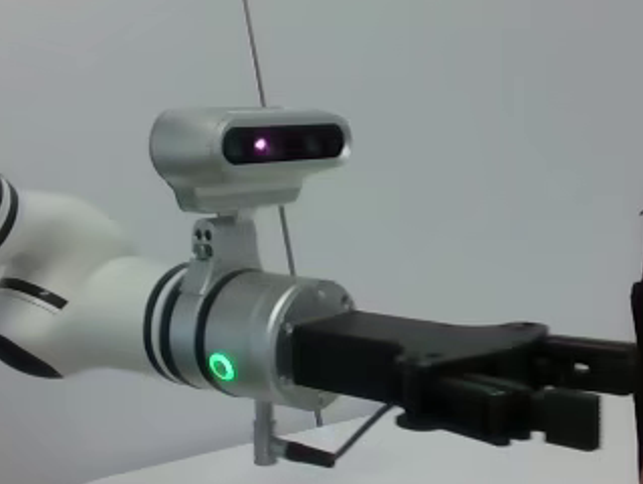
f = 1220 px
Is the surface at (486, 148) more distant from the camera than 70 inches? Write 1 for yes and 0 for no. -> 0
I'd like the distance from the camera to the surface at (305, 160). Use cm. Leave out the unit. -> 58.5
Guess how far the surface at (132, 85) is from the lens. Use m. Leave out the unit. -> 0.854
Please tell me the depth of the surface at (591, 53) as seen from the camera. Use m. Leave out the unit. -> 0.932
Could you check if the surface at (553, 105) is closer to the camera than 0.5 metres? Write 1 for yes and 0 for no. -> 0
